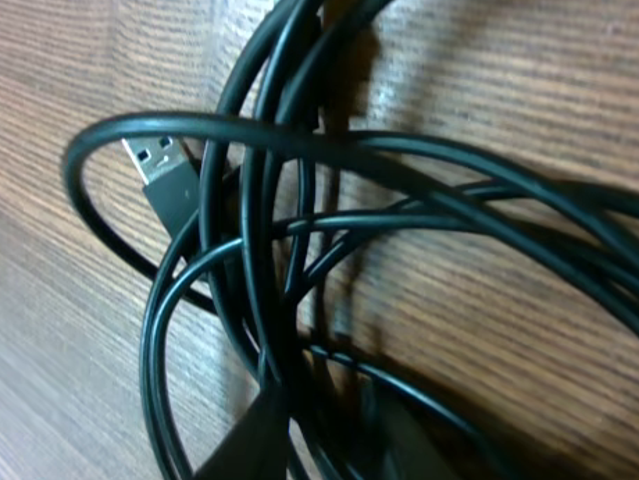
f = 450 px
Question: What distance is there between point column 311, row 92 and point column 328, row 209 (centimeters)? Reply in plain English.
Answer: A string stretched from point column 311, row 92 to point column 328, row 209 would measure 2.6 centimeters.

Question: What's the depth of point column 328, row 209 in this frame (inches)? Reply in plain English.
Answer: Point column 328, row 209 lies at roughly 3.8 inches from the camera.

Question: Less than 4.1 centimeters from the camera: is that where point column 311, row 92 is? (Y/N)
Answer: N.

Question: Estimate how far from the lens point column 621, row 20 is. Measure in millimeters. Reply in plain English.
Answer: Along the camera's viewing axis, point column 621, row 20 is 63 millimeters out.

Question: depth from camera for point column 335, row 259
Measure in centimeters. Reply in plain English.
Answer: Point column 335, row 259 is at a depth of 9.3 centimeters.

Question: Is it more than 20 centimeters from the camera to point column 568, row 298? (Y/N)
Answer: N.

